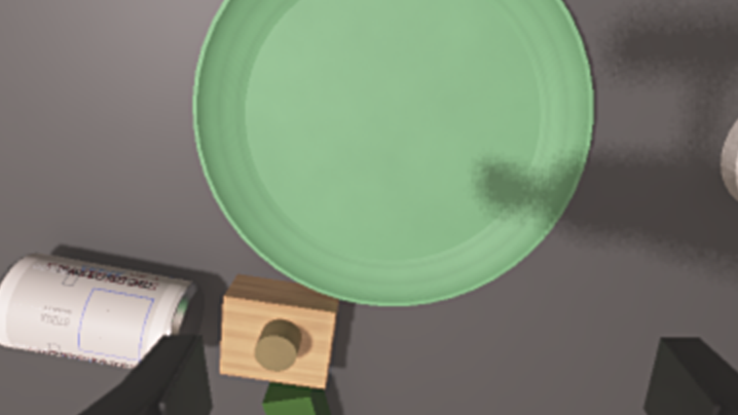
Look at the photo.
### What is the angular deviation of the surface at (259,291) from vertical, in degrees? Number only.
1

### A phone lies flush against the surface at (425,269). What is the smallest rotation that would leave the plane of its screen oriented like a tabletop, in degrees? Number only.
27

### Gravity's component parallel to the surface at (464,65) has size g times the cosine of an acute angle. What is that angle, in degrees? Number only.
90

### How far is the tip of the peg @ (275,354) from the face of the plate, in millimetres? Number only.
21

